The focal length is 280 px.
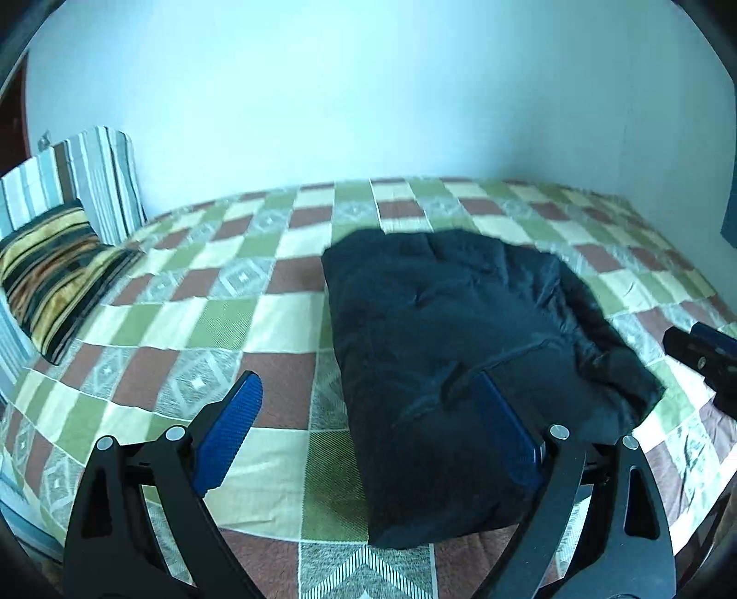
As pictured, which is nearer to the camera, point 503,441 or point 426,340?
point 503,441

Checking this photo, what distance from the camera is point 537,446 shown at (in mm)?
61

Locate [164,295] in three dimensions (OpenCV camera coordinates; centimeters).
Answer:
(-37.7, -0.6, 42.9)

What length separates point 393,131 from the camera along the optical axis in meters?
0.715

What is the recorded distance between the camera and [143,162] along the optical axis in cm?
70.8

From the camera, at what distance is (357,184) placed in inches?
29.30

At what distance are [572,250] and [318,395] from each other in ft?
1.777

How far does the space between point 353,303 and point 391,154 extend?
25.38 inches

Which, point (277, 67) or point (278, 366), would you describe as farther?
point (277, 67)

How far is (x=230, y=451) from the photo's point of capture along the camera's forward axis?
0.077 metres

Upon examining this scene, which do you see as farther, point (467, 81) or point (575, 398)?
point (467, 81)

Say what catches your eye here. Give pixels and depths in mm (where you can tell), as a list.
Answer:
- striped yellow-and-black pillow (50, 276)
- dark navy puffer jacket (460, 332): 208 mm
- grey striped cushion (92, 180)
- checked bedspread (207, 322): 368 mm
- pale wall (368, 92): 645 mm

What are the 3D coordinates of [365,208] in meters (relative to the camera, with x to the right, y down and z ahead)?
(-0.007, -0.201, 0.617)

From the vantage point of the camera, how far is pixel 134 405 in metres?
0.247

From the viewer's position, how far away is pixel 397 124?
702mm

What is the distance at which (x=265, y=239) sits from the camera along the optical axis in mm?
550

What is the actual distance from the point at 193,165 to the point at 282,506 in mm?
980

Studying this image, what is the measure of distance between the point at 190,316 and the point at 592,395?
1.639 ft
